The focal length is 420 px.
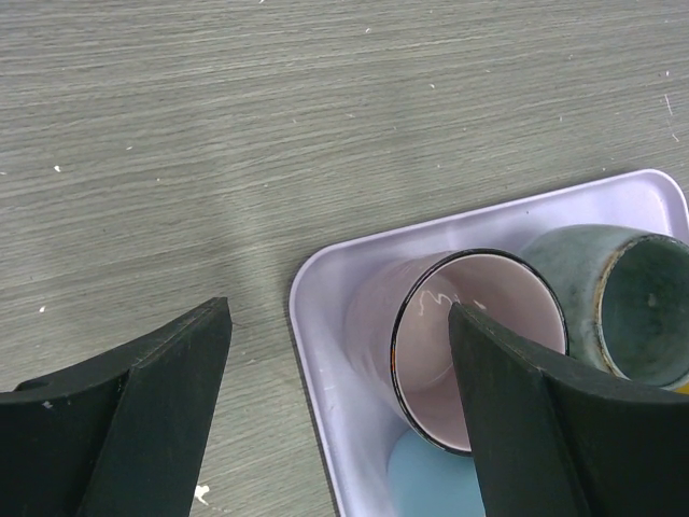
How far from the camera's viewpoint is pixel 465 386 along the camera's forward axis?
12.7 centimetres

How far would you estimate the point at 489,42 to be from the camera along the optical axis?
0.29m

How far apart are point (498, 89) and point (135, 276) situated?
260mm

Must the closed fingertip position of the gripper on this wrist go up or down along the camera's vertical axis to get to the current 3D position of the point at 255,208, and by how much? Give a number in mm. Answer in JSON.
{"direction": "up", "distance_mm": 47}

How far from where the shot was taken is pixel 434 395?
24.6 centimetres

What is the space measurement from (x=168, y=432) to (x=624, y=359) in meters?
0.25

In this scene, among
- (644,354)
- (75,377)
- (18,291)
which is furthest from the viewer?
(644,354)

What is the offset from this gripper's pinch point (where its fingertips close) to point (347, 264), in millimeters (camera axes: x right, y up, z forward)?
(4, 14, 103)

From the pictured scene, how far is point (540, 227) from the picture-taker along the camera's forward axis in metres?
0.29

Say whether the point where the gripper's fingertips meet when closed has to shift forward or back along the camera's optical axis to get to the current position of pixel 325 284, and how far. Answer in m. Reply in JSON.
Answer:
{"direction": "forward", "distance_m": 0.099}

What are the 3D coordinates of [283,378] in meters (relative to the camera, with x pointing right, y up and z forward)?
(-0.035, -0.069, 0.245)

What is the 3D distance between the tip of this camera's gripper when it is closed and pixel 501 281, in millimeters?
98

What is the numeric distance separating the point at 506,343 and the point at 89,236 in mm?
212

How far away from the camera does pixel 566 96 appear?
304 mm

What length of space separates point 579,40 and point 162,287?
0.34m

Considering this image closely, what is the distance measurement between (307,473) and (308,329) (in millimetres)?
86

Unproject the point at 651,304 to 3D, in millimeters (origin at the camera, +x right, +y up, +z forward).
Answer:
(178, -25, 242)

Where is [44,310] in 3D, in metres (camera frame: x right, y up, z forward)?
(-0.153, -0.026, 0.213)

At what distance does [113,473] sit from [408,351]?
0.664 feet

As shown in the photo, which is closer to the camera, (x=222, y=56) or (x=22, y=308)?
(x=22, y=308)

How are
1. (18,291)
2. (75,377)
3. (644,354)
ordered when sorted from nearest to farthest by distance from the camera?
(75,377) < (18,291) < (644,354)

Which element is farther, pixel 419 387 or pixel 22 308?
pixel 419 387

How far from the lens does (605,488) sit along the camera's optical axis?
0.06 metres

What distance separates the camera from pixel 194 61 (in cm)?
23.6

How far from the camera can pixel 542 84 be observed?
29.9cm

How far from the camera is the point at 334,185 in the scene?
0.26m

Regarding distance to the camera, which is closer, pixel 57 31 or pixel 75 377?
pixel 75 377
